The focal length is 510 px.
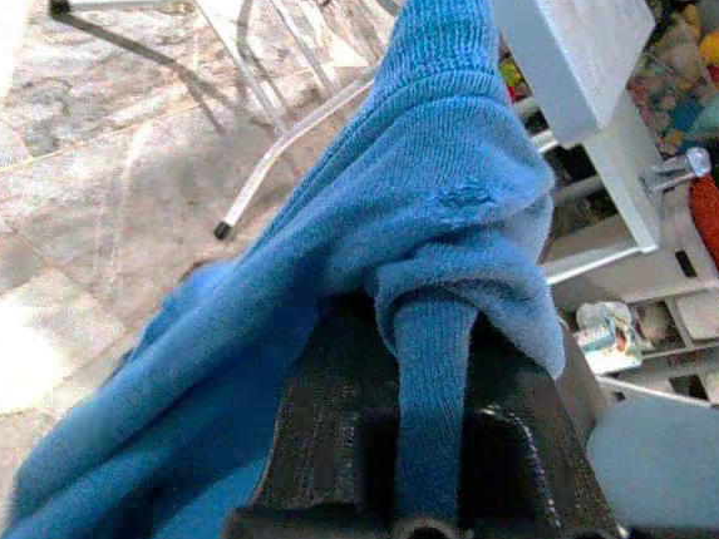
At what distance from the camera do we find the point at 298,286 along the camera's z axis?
0.246 ft

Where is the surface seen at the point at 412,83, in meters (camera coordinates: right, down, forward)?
(0.008, -0.028, 0.077)

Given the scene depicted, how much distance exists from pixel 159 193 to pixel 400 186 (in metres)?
0.953

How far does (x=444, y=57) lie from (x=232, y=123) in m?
1.110

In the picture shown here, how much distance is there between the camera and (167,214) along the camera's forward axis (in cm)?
93.1

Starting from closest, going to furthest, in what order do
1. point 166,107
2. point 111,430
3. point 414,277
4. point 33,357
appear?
point 414,277
point 111,430
point 33,357
point 166,107

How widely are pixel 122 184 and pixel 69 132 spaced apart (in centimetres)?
11.8

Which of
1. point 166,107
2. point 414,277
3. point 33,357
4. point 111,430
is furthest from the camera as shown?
point 166,107

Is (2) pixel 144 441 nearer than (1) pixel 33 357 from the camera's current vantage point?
Yes

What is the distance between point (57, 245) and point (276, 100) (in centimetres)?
63.9

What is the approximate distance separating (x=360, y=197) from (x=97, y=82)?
1.024 metres

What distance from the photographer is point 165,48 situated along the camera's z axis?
3.412 ft

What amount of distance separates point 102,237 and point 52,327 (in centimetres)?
16.7

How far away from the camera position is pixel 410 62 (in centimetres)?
8.0

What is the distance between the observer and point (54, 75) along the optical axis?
2.830 feet

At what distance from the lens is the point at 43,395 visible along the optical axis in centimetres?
72.9

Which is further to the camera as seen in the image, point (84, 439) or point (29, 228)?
point (29, 228)

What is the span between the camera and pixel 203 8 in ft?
3.193

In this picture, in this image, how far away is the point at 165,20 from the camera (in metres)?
1.058

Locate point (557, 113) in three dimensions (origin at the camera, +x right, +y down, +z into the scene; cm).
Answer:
(18.5, -14.6, 47.5)

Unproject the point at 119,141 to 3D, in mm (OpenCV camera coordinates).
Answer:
(-434, -233, 911)

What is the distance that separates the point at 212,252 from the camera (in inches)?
38.24

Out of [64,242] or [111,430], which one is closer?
[111,430]
